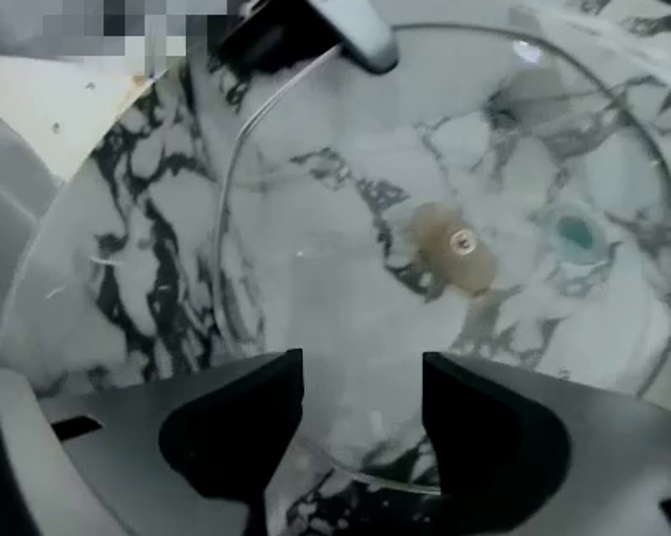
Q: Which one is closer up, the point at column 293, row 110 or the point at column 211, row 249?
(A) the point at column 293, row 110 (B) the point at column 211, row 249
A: B
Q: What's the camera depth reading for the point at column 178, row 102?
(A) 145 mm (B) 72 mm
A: A
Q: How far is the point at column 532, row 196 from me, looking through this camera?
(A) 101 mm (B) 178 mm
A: B
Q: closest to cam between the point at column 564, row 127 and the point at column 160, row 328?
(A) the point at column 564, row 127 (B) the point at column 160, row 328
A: B
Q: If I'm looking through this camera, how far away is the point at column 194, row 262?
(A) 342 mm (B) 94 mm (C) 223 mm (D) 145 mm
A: D
